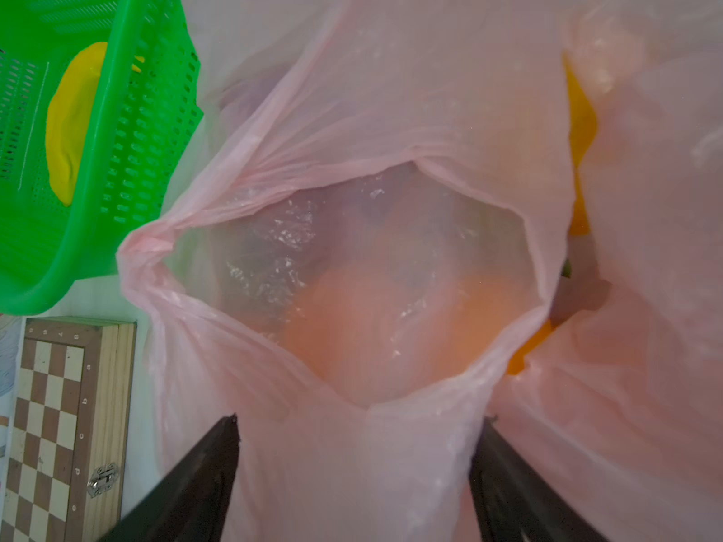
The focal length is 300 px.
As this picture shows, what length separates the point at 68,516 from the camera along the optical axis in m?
0.241

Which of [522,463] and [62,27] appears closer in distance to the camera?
[522,463]

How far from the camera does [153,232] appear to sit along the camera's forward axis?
11.6 cm

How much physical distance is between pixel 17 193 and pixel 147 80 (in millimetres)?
340

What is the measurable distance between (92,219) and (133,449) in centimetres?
20.7

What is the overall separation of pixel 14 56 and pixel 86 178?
14.28 inches

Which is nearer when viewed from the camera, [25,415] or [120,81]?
[120,81]

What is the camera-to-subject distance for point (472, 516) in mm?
107

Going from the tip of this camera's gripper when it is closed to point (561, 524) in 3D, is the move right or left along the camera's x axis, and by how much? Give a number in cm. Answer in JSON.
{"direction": "right", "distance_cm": 4.2}

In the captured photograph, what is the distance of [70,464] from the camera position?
0.805 feet

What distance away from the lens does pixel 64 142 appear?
0.933 ft

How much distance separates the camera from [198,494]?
0.236ft

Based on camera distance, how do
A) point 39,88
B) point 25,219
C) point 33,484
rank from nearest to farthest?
point 33,484 < point 25,219 < point 39,88

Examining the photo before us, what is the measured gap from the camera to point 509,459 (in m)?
0.076

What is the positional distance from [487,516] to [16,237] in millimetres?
398

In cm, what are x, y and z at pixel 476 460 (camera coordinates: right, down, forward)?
(3.2, 5.0, 8.8)

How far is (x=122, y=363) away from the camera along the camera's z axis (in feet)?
0.854

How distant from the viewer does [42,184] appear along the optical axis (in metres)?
0.344

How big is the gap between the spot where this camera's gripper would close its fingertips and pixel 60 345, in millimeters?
314

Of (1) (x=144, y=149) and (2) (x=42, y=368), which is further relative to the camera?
(2) (x=42, y=368)

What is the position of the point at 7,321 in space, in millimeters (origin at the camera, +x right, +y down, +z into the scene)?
(-449, 60, 371)

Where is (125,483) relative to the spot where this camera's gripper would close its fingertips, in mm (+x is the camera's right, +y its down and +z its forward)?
(-201, 125, 167)

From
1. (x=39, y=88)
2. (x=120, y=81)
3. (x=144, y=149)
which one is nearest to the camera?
(x=120, y=81)

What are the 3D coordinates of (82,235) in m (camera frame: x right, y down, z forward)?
(-0.149, -0.018, 0.157)

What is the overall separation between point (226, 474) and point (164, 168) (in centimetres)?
19.7

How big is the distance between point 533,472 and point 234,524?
0.339 feet

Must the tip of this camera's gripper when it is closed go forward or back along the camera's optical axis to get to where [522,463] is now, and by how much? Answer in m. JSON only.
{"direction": "back", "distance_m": 0.020}
